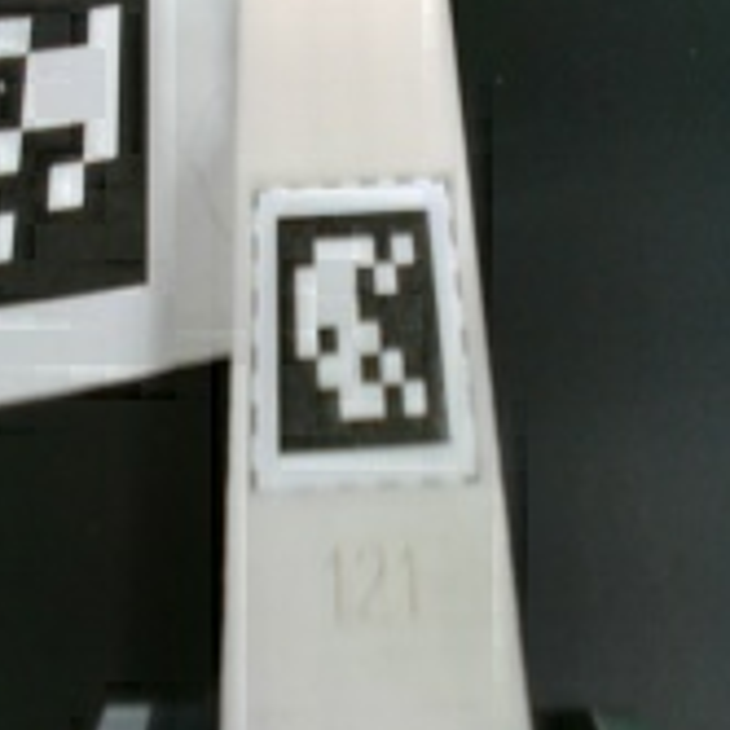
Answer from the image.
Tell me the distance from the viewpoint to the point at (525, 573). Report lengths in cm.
10.6

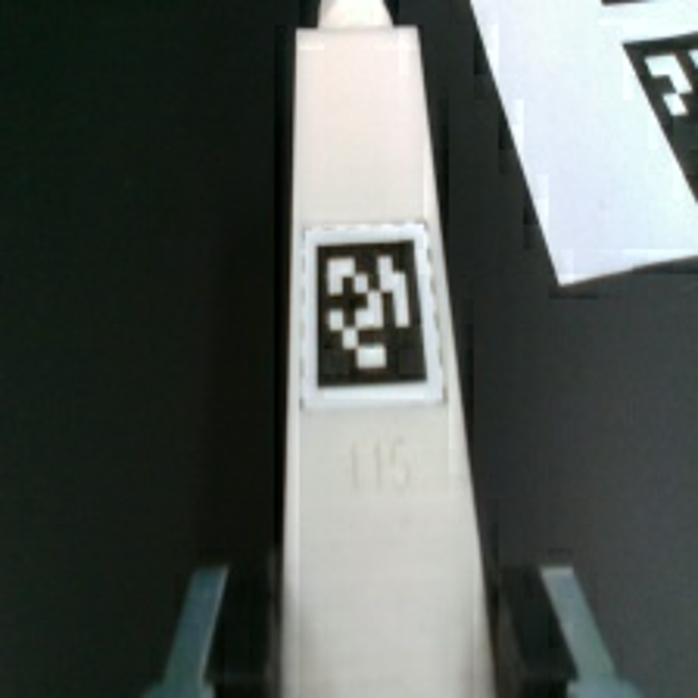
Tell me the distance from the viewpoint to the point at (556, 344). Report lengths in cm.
13.2

